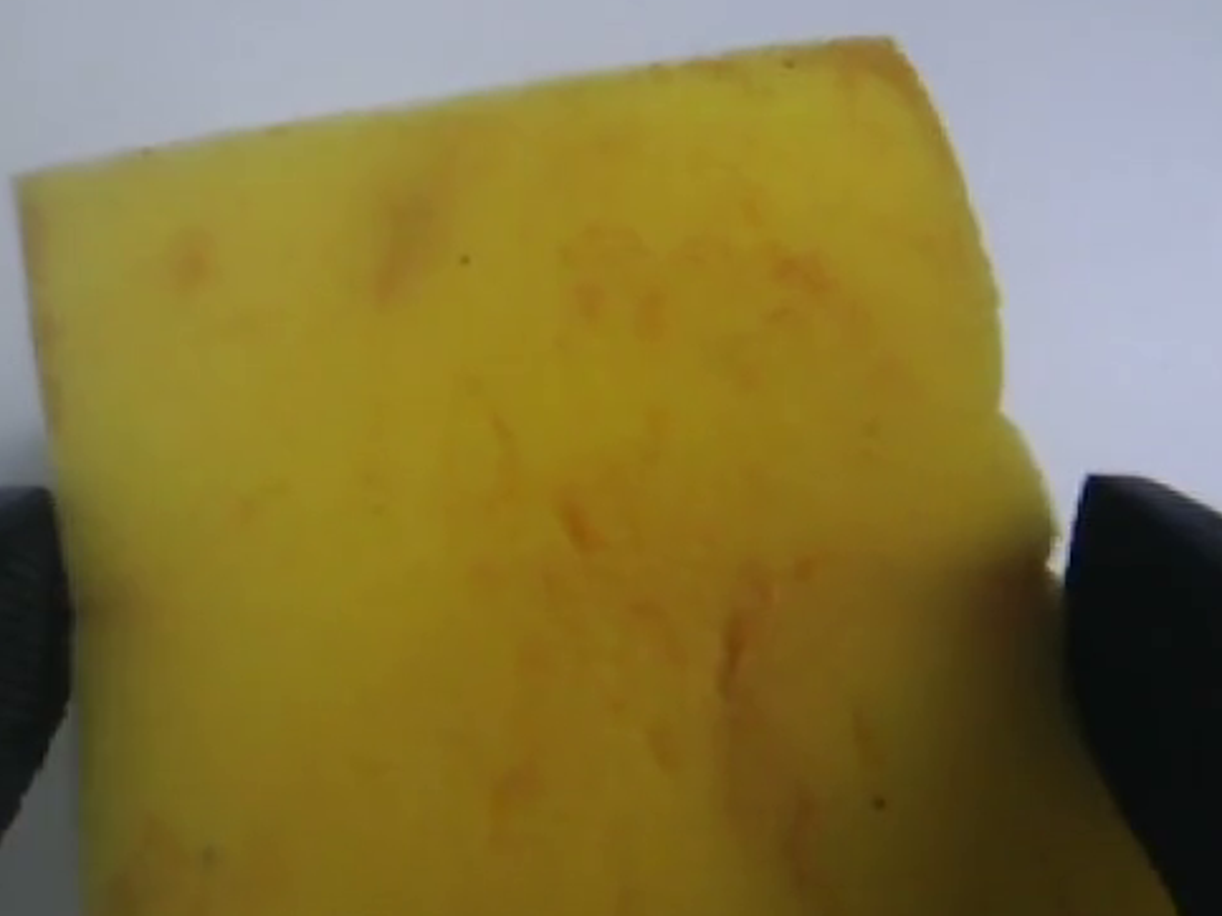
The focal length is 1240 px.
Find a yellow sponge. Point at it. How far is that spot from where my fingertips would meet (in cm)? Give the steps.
Where the fingertips would meet: at (577, 620), depth: about 12.0 cm
Yellow sponge: at (542, 499), depth: about 12.0 cm
Ahead = object depth - fingertip depth = 12.0 - 12.0 = 0.0 cm
Right of the fingertips: about -0.3 cm
Down from the fingertips: about -1.1 cm
Total distance = sqrt(ahead^2 + right^2 + down^2) = sqrt(0.0^2 + (-0.3)^2 + (-1.1)^2) = 1.1 cm
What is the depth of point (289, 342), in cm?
12.6
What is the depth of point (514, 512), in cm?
12.0
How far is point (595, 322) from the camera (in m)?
0.129
